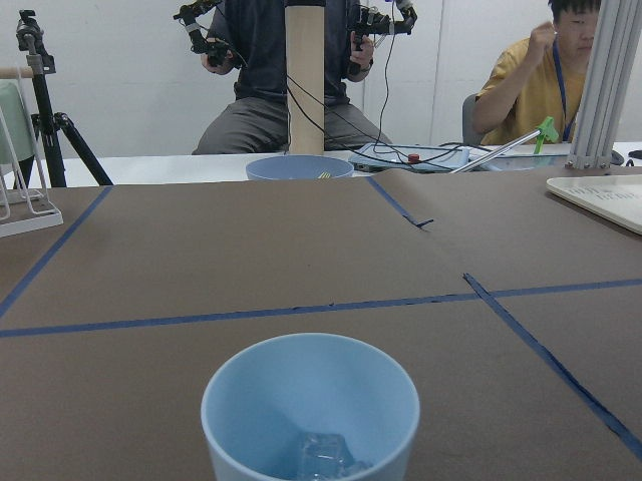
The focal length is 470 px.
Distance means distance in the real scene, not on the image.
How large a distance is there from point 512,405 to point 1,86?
60.0 cm

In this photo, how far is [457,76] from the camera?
2632 mm

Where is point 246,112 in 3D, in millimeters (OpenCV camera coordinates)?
(-245, -426, 1521)

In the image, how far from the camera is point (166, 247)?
49.9 centimetres

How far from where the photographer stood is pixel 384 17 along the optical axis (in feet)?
4.509

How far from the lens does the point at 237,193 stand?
67.7 centimetres

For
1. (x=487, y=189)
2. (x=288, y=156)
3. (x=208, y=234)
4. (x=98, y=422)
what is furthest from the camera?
(x=288, y=156)

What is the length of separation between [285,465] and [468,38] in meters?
2.769

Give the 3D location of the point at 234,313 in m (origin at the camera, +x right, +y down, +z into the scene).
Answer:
(-0.071, 0.057, 0.379)

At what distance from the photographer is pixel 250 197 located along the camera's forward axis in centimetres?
66.2

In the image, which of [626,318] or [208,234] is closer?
[626,318]

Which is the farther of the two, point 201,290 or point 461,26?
point 461,26

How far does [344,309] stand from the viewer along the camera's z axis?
15.15 inches

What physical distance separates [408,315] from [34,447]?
264 millimetres

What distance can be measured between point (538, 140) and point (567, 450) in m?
1.258

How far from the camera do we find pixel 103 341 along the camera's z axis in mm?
342

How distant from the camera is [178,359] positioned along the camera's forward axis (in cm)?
32.2

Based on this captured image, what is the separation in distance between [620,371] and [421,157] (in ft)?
3.179

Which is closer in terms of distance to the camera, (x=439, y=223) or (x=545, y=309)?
(x=545, y=309)

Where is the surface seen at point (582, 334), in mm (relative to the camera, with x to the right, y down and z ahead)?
(197, 69, 352)

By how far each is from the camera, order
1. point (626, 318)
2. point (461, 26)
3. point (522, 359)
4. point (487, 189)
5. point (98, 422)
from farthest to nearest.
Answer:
point (461, 26) → point (487, 189) → point (626, 318) → point (522, 359) → point (98, 422)

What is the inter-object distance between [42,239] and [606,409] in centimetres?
54.4

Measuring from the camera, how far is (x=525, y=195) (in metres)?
0.680
